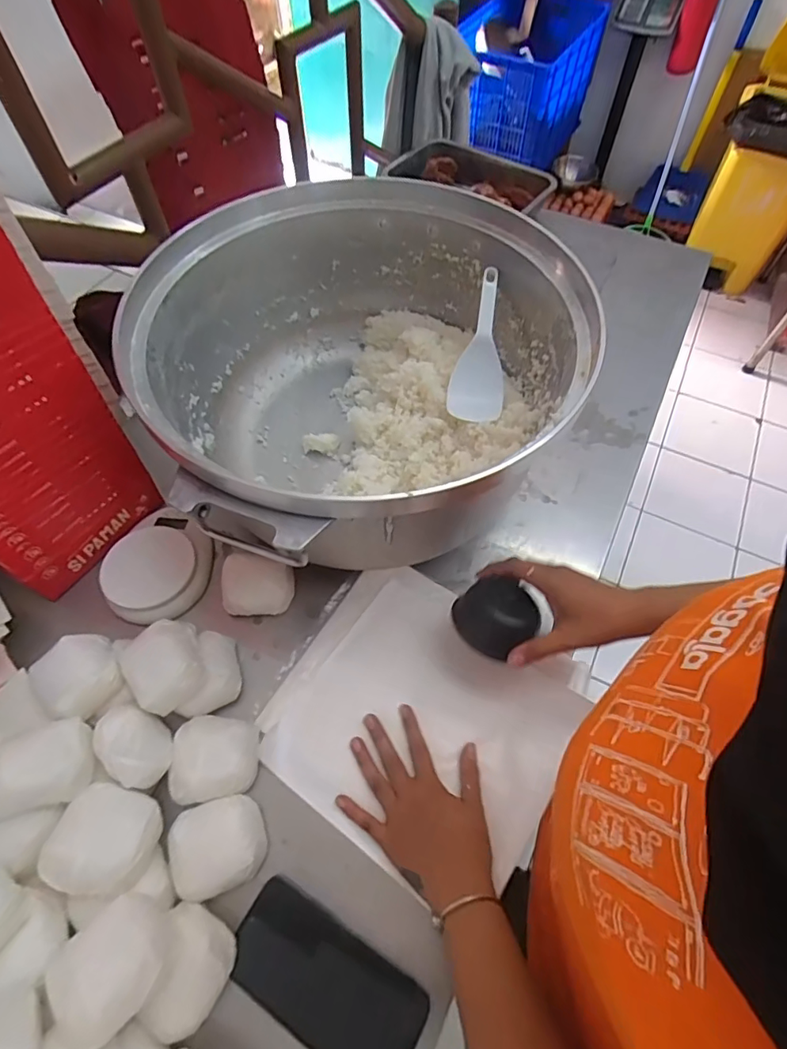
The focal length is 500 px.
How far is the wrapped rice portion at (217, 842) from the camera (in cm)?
45.7
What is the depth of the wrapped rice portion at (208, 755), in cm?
49.9
